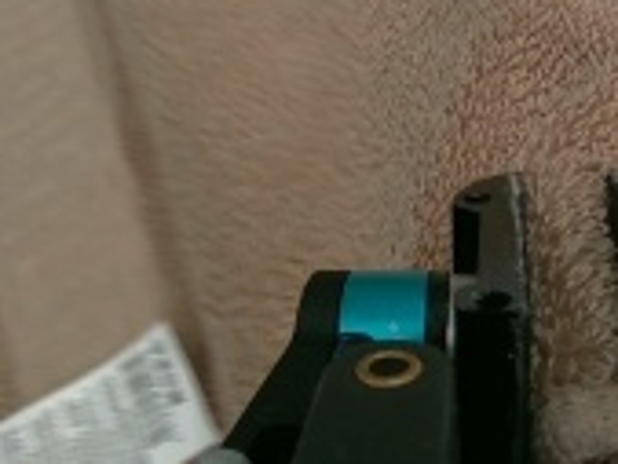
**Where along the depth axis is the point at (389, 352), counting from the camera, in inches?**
2.8 inches

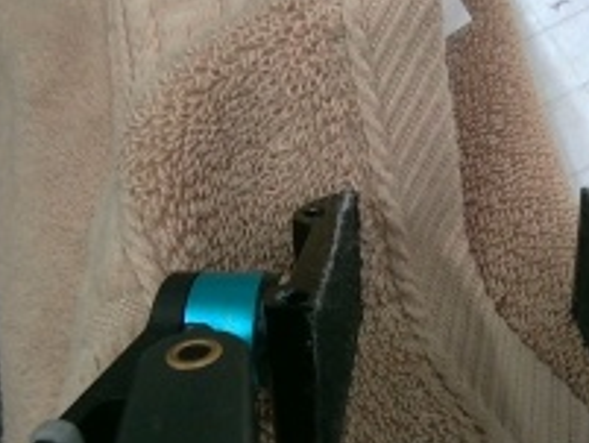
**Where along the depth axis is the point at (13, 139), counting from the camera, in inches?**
8.7 inches

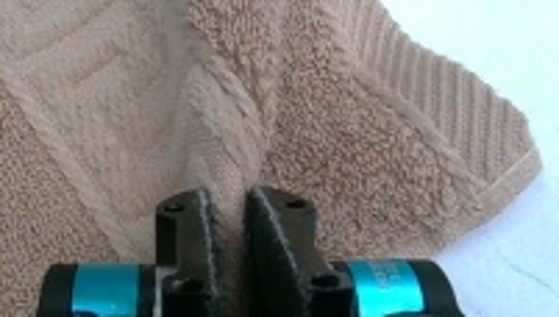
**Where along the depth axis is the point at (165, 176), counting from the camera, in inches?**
4.1 inches

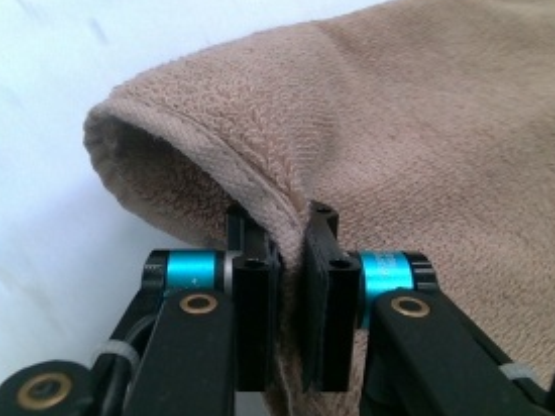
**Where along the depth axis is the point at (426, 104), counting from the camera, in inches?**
7.2 inches

